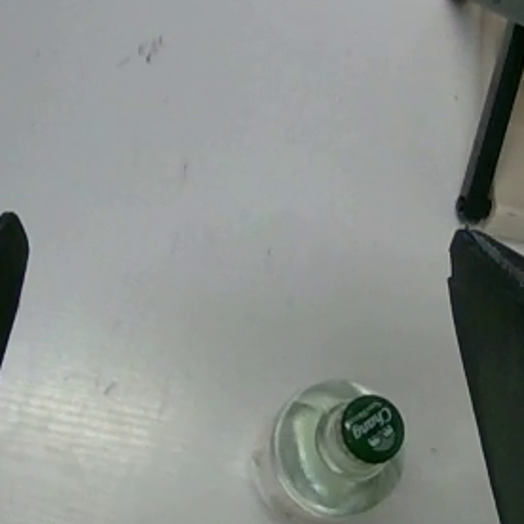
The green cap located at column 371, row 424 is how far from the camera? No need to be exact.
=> 12 in or so.
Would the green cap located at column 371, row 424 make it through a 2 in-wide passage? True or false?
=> True
